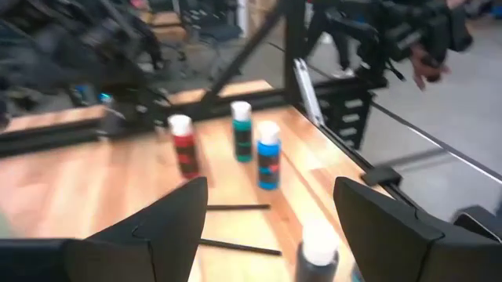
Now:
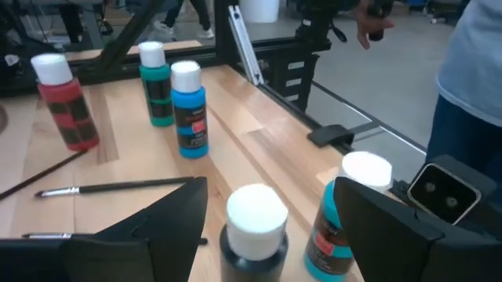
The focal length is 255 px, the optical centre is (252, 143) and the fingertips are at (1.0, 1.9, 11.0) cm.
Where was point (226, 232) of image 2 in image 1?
[301, 247]
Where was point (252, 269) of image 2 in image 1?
[316, 271]
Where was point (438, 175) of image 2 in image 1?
[470, 223]
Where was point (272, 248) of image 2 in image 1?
[328, 260]
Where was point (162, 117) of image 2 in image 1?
[244, 155]
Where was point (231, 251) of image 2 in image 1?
[304, 258]
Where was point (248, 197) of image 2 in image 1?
[313, 225]
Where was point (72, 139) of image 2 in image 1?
[186, 170]
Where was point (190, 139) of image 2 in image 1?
[267, 176]
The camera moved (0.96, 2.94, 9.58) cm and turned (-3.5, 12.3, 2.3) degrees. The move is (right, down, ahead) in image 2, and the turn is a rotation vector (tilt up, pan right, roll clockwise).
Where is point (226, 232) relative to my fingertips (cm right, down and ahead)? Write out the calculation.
In image 1: (301, 247)
Lens distortion: small
Corrected for the turn = (301, 247) rotated by (3.5, -12.3, -2.3) degrees = (249, 227)
Parallax in x = 249 - 226 = 23 px
Pixels from centre = 249 - 252 = -3 px
Depth = (focal length · move right - pixels from centre · move ahead) / parallax = (255 · 0.96 - (-3) · 9.58) / 23 = (244.8 - (-28.74)) / 23 = 273.54 / 23 = 11.9 cm
Right of the camera = (x - centre x) · depth / focal length = (226 - 252) · 11.9 / 255 = -1.2 cm
Down from the camera = (y - centre y) · depth / focal length = (232 - 143) · 11.9 / 255 = 4.2 cm
Offset = (right, down, depth) - fingertips = (-1.2, 4.2, 11.9) - (1.0, 1.9, 11.0) = (-2.2, 2.3, 0.9) cm
Between the fingers? no
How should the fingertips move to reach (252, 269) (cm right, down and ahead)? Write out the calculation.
In image 1: (316, 271)
Lens distortion: small
Corrected for the turn = (316, 271) rotated by (3.5, -12.3, -2.3) degrees = (263, 247)
Parallax in y = 247 - 269 = -22 px
Pixels from centre = 247 - 143 = 104 px
Depth = (focal length · move down - pixels from centre · move ahead) / parallax = (255 · 2.94 - 104 · 9.58) / (-22) = (749.7 - 996.32) / (-22) = -246.62 / (-22) = 11.2 cm
Right of the camera = (x - centre x) · depth / focal length = (252 - 252) · 11.2 / 255 = 0.0 cm
Down from the camera = (y - centre y) · depth / focal length = (269 - 143) · 11.2 / 255 = 5.5 cm
Offset = (right, down, depth) - fingertips = (0.0, 5.5, 11.2) - (1.0, 1.9, 11.0) = (-1.0, 3.6, 0.2) cm
Between the fingers? no
